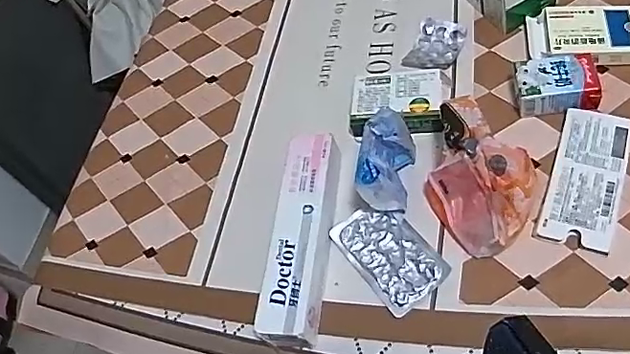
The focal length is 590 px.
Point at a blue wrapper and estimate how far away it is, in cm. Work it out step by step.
Pixel: (382, 159)
Endpoints: (378, 211), (393, 110)
Size in pixels = sqrt((393 - 378)**2 + (211 - 110)**2) = 102 px
True size ~ 9.1 cm
Distance from the camera = focal length * true size / size in pixels = 590 * 9.1 / 102 = 52.6 cm
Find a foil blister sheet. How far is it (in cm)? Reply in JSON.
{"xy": [390, 253], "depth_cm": 50.0}
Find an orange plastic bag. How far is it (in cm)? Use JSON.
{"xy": [481, 195], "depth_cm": 46.9}
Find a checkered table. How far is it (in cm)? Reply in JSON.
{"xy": [203, 76], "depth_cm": 72.9}
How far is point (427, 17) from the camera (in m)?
0.644
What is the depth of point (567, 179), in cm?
46.1
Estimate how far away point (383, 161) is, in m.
0.501
